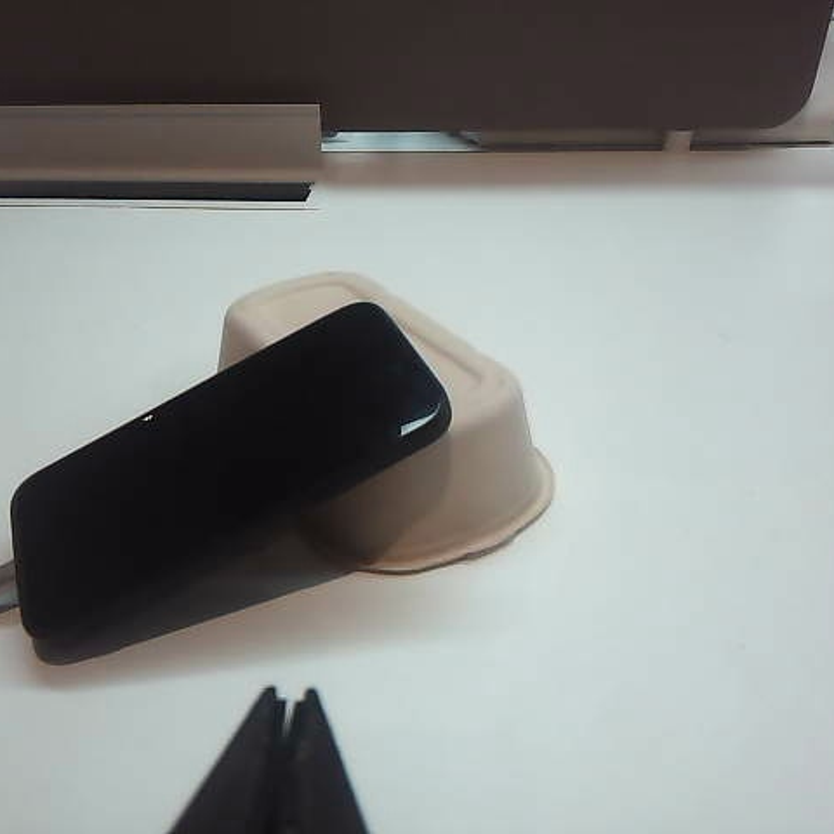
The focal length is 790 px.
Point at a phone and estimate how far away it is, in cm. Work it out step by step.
Location: (131, 520)
Opposite edges: (18, 585), (421, 358)
Size in the image = √((421 - 18)² + (585 - 358)²) = 463 px
Actual size ≈ 16.2 cm
Depth = focal length · actual size / size in the image = 790 · 16.2 / 463 = 27.6 cm
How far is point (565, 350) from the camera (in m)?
0.43
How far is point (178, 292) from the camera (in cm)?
50.9
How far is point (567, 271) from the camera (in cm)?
51.3
